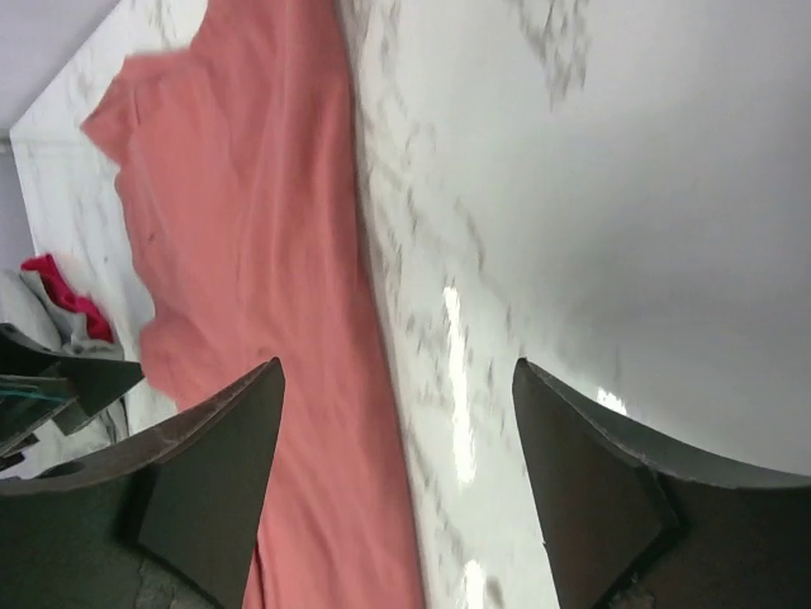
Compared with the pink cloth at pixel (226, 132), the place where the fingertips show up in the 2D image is lower.
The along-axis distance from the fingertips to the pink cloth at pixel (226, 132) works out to 0.158 m.
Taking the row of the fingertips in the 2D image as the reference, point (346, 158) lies above it.
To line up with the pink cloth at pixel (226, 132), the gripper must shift left.
